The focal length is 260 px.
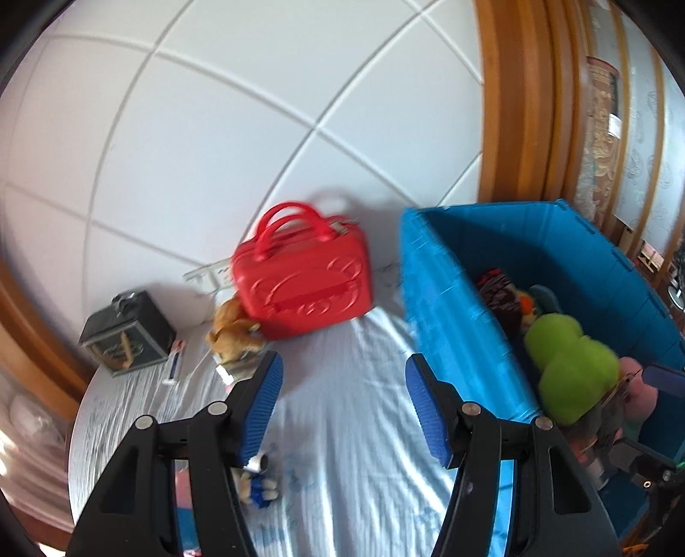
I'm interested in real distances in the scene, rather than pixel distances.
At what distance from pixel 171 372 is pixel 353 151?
0.718 metres

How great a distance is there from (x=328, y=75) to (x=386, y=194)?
1.111ft

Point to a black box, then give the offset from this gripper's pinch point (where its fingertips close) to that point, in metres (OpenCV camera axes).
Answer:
[129, 334], offset (-0.553, 0.082, 0.380)

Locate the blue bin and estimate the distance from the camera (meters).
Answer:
[450, 300], 0.288 meters

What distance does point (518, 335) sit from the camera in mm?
435

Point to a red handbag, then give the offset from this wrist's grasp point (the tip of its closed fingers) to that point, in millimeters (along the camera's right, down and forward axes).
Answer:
[304, 283], offset (-75, -48, 399)

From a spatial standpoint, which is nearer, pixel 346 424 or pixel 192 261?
pixel 346 424

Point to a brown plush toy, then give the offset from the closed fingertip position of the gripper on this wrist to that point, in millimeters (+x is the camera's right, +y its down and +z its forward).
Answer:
(233,334), offset (-225, 59, 380)

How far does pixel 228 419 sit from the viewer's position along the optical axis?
0.072 metres

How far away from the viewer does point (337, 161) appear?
1.817 ft

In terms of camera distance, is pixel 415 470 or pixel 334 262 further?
pixel 334 262

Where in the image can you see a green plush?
(570, 369)

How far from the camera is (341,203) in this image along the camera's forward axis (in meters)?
0.624

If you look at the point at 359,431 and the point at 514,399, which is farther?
the point at 359,431

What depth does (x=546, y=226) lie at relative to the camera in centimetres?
46.1

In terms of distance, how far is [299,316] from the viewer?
577 mm

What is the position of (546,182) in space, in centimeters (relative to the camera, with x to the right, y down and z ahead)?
(63.6, -33.3, 57.9)

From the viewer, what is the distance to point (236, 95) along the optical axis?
39.0 cm

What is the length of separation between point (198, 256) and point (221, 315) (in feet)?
0.551

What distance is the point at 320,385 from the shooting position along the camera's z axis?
0.535m

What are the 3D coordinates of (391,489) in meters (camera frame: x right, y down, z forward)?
(0.087, 0.350, 0.358)

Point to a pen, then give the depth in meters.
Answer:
(176, 364), 0.581 meters

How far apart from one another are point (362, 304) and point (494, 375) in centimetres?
42.2
